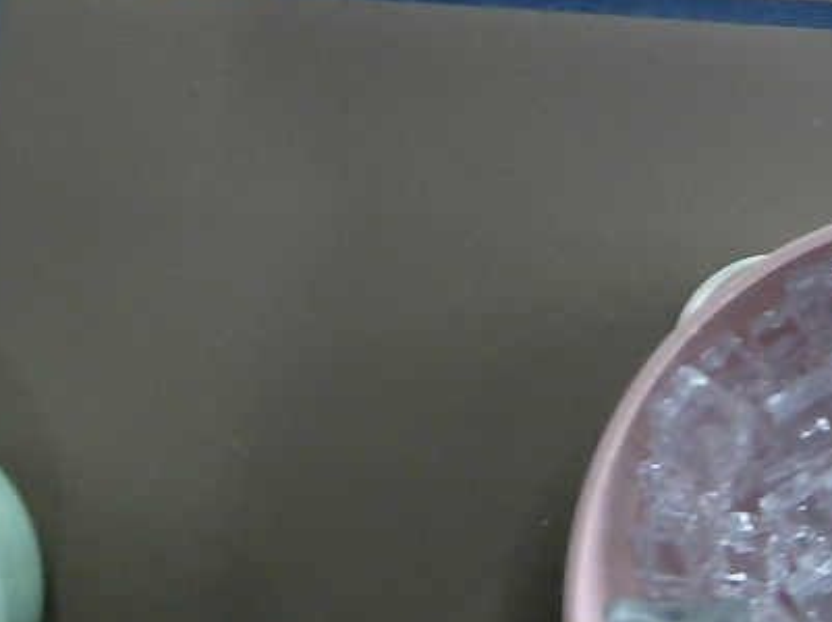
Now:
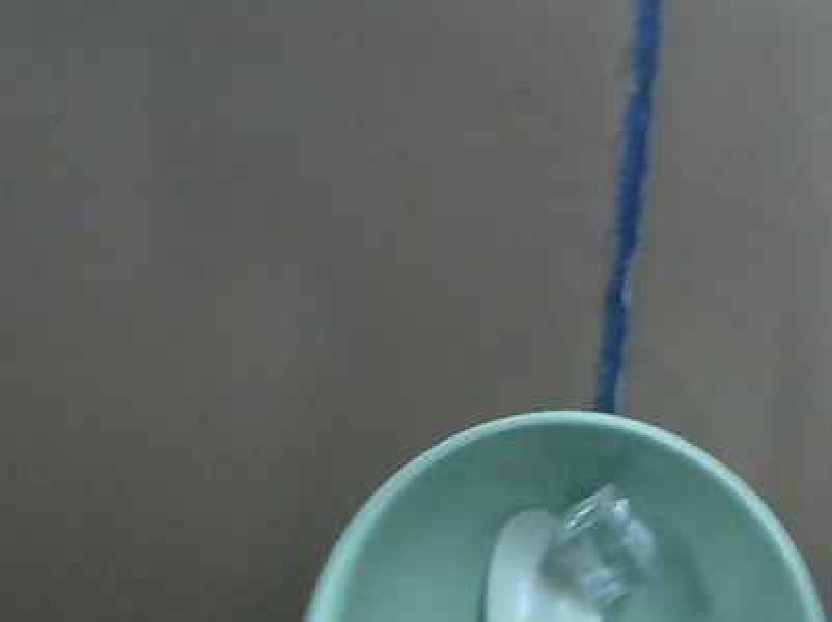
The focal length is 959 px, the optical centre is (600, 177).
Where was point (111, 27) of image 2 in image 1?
out of view
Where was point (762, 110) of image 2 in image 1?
[83, 108]
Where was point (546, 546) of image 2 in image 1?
out of view
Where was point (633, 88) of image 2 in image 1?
out of view
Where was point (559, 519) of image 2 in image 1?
out of view
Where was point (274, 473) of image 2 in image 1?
out of view
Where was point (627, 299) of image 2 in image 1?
out of view
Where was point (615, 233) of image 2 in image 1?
out of view
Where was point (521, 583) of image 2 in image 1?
out of view
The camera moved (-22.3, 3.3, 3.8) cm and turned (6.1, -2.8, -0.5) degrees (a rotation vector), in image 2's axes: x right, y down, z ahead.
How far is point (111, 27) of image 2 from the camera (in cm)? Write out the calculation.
Same point in image 1: out of view, so can't triangulate
Estimated depth ≈ 34.0 cm
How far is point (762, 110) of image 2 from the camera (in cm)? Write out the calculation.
Same point in image 1: (83, 108)
Lens distortion: small
Corrected for the turn = (83, 108) rotated by (-6.1, 2.8, 0.5) degrees = (143, 206)
Shift in x = 143 - 762 = -619 px
Pixels from centre = 143 - 600 = -457 px
Depth = (focal length · move right - pixels from centre · move ahead) / shift = (959 · (-22.3) - (-457) · 3.8) / (-619) = (-21385.7 - (-1736.6)) / (-619) = -19649.1 / (-619) = 31.7 cm
